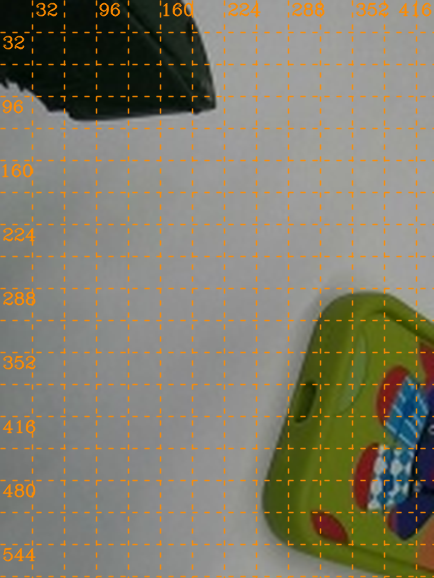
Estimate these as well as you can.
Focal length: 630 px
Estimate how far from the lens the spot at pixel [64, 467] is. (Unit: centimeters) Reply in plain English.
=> In this image, the depth of the spot at pixel [64, 467] is roughly 13.6 centimetres.
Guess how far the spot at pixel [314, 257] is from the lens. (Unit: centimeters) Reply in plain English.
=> The estimated depth of the spot at pixel [314, 257] from the camera is 18.0 centimetres.
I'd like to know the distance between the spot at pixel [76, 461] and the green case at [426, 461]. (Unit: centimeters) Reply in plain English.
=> Taking depth into account, the spot at pixel [76, 461] and the green case at [426, 461] are 10.7 centimetres apart.
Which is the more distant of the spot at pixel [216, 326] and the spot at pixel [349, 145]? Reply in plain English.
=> Between the spot at pixel [216, 326] and the spot at pixel [349, 145], the object deeper in the scene is the spot at pixel [349, 145].
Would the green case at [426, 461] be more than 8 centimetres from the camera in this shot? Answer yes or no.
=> yes
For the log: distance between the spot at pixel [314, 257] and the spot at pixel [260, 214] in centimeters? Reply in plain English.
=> The spot at pixel [314, 257] and the spot at pixel [260, 214] sit about 2.2 centimetres from each other.
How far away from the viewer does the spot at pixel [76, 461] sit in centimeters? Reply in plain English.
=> The camera is separated from the spot at pixel [76, 461] by 13.7 centimetres.
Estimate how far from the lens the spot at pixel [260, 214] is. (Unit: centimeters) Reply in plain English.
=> The z-distance from the camera to the spot at pixel [260, 214] is 17.1 centimetres.
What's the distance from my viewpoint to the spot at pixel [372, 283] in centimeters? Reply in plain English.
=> The depth of the spot at pixel [372, 283] is 19.2 centimetres.
